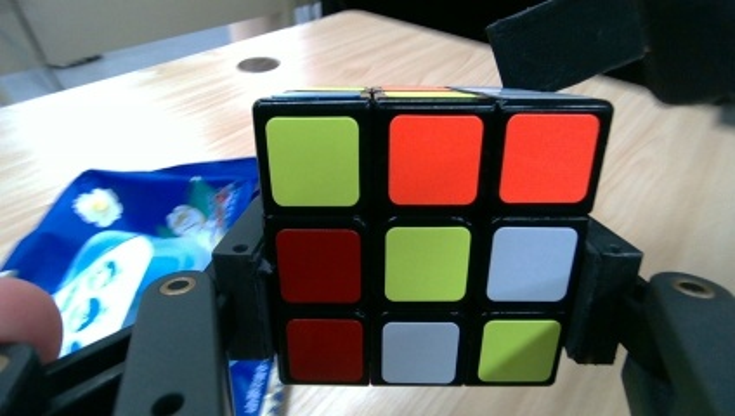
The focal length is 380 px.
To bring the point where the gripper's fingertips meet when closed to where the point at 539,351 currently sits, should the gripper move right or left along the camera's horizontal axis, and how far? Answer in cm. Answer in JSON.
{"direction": "right", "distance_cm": 2.7}

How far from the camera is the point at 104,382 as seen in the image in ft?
0.204

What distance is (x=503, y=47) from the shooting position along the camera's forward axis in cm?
10.6

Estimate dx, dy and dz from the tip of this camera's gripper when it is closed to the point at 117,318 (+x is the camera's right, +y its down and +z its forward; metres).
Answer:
(-0.106, 0.040, 0.032)

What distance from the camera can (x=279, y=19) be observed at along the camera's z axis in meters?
1.821

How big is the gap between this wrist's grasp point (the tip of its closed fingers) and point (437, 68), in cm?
37.8

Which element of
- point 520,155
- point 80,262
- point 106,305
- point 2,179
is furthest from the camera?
point 2,179

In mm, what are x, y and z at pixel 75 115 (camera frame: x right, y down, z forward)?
(-269, -86, 344)

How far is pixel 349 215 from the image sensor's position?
0.239 ft

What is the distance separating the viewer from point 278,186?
7.2 centimetres

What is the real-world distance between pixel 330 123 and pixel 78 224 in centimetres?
19.4

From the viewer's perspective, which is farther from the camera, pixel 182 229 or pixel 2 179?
pixel 2 179

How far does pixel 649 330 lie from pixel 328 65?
1.420ft

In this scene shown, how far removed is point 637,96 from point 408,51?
262 mm

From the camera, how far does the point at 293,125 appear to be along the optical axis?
2.67 inches

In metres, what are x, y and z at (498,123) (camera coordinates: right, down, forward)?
(0.023, -0.015, 0.066)

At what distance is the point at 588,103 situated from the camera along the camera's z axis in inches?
2.59

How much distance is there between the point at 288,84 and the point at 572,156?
1.239 feet

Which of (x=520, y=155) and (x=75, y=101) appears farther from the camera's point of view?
(x=75, y=101)

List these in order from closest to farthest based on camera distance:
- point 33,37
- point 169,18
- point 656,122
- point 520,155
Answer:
1. point 520,155
2. point 656,122
3. point 33,37
4. point 169,18

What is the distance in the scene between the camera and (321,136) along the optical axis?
6.8 centimetres

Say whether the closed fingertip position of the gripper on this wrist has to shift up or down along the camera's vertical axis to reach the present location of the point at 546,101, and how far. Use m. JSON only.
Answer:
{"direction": "up", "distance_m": 0.021}

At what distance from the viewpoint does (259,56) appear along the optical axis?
46.0 centimetres

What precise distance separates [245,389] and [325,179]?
4.91 inches

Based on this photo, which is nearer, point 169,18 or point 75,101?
point 75,101

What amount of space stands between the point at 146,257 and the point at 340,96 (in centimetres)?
13.5

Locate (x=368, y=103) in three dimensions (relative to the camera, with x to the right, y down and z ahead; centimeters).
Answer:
(0.0, -1.9, 6.7)
